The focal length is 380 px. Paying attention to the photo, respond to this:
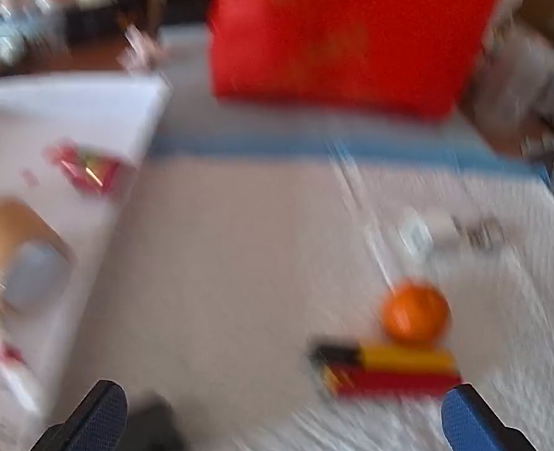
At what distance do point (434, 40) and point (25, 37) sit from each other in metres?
0.482

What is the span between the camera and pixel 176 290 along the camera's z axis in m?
0.209

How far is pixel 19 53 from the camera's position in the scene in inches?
14.64

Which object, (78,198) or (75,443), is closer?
(75,443)

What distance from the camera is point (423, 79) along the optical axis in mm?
349

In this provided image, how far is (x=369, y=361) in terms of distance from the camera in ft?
0.573

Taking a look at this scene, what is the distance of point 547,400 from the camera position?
0.631 feet

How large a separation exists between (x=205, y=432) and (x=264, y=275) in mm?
99

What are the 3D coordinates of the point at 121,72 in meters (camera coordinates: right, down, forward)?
(-0.174, -0.179, 0.387)

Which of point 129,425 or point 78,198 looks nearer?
point 129,425

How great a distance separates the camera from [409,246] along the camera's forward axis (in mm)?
262

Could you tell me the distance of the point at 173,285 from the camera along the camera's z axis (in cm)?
21.1

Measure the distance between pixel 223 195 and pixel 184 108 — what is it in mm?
128

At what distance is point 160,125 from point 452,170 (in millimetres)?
279

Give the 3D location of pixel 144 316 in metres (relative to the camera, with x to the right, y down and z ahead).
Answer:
(-0.072, 0.048, 0.194)

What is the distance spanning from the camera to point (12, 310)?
0.538 feet

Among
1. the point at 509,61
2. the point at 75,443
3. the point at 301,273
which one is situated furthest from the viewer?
the point at 509,61

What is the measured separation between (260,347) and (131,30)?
39.7 cm

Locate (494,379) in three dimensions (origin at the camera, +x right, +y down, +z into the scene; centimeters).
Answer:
(13.9, 9.3, 20.0)

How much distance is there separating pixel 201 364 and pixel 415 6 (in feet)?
1.102

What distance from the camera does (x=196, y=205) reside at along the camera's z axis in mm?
257

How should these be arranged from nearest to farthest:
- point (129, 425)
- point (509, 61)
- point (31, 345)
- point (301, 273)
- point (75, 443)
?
point (75, 443) → point (129, 425) → point (31, 345) → point (301, 273) → point (509, 61)
